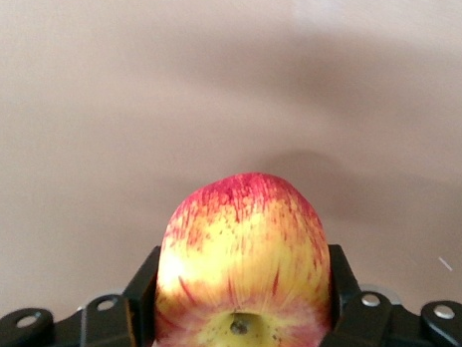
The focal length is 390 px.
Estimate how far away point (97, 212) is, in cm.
25.6
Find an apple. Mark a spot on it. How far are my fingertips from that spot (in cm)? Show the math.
Where the fingertips would meet: pixel (248, 263), depth ≈ 16.4 cm
Apple: pixel (244, 271), depth ≈ 12.0 cm
Forward = object depth - fingertip depth = 12.0 - 16.4 = -4.4 cm
Right of the fingertips ≈ 0.1 cm
Down from the fingertips ≈ -1.4 cm
Straight-line distance = sqrt(forward^2 + right^2 + down^2) = sqrt((-4.4)^2 + 0.1^2 + (-1.4)^2) = 4.6 cm
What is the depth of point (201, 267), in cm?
12.0
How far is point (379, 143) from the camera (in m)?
0.21
